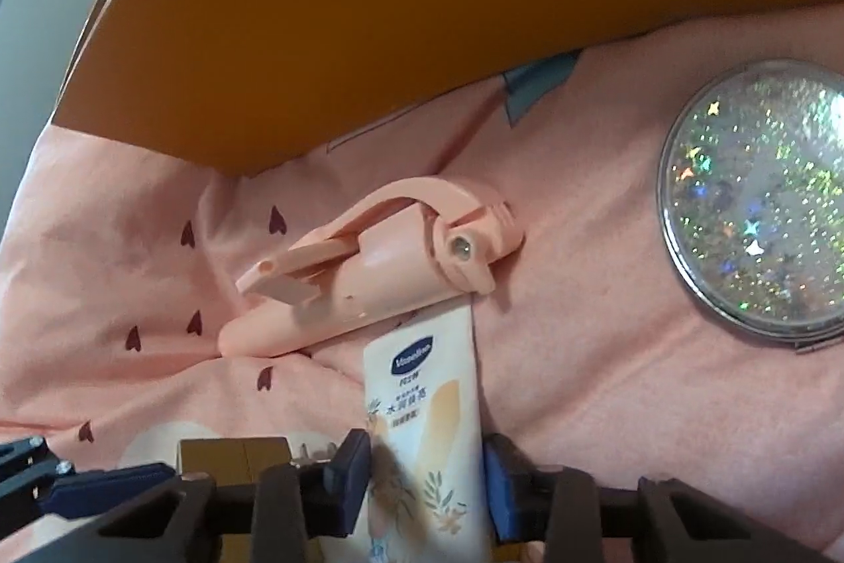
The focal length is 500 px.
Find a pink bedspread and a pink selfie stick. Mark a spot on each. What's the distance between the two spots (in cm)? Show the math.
Pink bedspread: pixel (669, 359), depth: about 11.1 cm
Pink selfie stick: pixel (383, 272), depth: about 15.9 cm
Offset in the image plane: about 7.8 cm
Depth offset = 15.9 - 11.1 = 4.8 cm
Distance = sqrt(offset in the image plane^2 + depth offset^2) = sqrt(7.8^2 + 4.8^2) = 9.2 cm
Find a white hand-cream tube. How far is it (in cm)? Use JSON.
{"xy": [426, 412], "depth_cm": 14.7}
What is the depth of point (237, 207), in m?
0.247
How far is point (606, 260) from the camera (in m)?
0.124
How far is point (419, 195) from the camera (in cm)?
15.2
